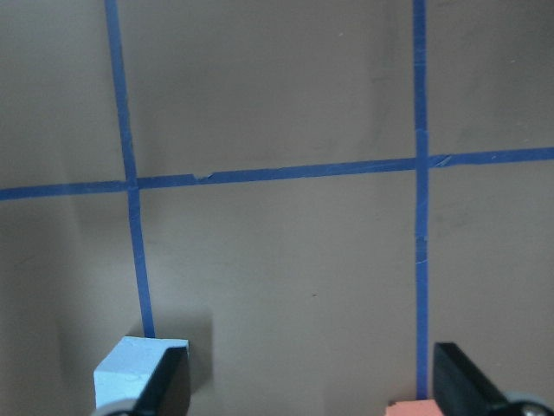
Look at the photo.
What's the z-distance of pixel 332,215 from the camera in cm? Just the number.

34

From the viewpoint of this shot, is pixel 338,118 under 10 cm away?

no

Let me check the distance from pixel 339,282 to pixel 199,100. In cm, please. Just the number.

20

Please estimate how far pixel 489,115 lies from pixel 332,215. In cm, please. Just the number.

15

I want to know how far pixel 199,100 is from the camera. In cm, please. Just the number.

33

